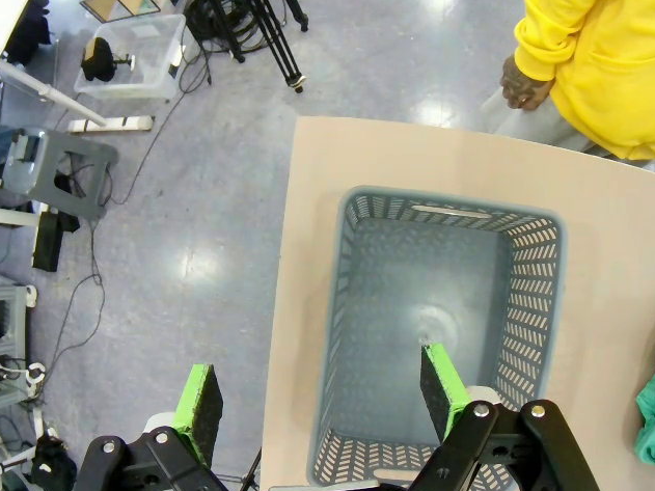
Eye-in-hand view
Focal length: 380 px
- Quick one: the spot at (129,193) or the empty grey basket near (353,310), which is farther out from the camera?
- The spot at (129,193).
